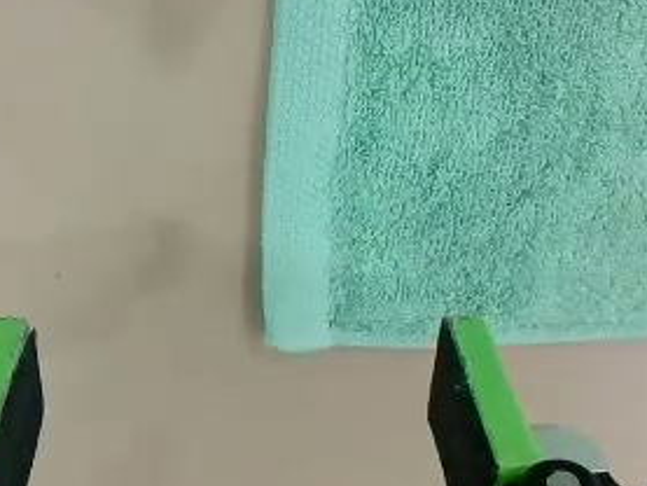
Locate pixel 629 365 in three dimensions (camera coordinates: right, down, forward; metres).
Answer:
(0.095, 0.039, 0.250)

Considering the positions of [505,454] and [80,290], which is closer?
[505,454]

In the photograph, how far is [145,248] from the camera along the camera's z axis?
0.21 metres

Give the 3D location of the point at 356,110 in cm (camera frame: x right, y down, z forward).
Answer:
(0.8, -3.1, 20.0)

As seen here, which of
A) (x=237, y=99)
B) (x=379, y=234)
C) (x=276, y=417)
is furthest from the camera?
(x=276, y=417)

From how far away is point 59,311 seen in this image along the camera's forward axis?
21.6cm

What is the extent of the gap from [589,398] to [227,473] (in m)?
0.11

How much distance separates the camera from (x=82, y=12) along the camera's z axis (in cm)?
18.1

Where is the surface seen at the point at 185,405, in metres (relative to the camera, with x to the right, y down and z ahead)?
(-0.038, 0.046, 0.235)

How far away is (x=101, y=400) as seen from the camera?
0.758 ft

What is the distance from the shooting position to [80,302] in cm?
21.5

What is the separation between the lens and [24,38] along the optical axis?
181 millimetres

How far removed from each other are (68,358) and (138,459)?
4.1 cm

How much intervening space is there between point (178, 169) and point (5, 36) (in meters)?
0.05

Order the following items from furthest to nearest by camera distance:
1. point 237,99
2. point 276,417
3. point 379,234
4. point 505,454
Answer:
point 276,417
point 379,234
point 237,99
point 505,454

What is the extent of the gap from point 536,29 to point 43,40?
0.384 ft

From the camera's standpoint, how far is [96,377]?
0.745 ft

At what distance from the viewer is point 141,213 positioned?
206 mm

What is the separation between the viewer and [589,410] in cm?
25.6

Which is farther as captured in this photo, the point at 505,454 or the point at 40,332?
the point at 40,332

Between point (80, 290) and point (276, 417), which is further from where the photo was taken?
point (276, 417)

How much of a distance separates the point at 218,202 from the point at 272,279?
26 millimetres

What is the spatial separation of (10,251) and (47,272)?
0.036 ft
